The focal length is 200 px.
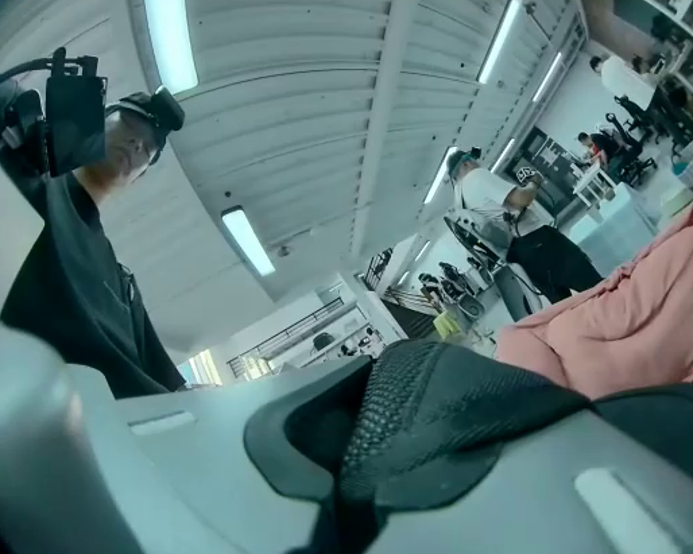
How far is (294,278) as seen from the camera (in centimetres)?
397.2

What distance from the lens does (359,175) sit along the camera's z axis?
8.627ft

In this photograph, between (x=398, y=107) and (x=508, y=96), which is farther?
(x=508, y=96)

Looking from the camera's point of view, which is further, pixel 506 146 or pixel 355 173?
pixel 506 146

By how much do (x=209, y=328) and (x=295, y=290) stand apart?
1804 millimetres

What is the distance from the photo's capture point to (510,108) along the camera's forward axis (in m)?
2.730

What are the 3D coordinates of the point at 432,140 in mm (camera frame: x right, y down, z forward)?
(1345, -2222, 2698)

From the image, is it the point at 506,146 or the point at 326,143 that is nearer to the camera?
the point at 326,143

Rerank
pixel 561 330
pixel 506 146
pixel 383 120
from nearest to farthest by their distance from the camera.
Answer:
pixel 561 330 < pixel 383 120 < pixel 506 146

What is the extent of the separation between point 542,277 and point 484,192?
57.1 centimetres

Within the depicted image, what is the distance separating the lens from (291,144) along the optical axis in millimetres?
1763

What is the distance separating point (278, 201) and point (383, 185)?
173.0cm

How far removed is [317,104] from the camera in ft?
4.946

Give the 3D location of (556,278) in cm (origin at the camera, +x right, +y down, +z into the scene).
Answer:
(107.2, 3.3, 73.0)

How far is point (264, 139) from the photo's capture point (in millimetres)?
1577

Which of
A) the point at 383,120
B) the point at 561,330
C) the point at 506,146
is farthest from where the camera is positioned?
the point at 506,146

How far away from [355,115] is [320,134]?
17.14 inches

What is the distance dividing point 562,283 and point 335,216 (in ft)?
9.610

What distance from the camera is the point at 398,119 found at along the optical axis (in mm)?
2056

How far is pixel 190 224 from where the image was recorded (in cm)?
182.9

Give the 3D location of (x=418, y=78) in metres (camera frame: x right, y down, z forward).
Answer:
(0.748, -2.270, 1.616)

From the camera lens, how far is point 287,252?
8.295 ft

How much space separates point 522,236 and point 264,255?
2.424 meters
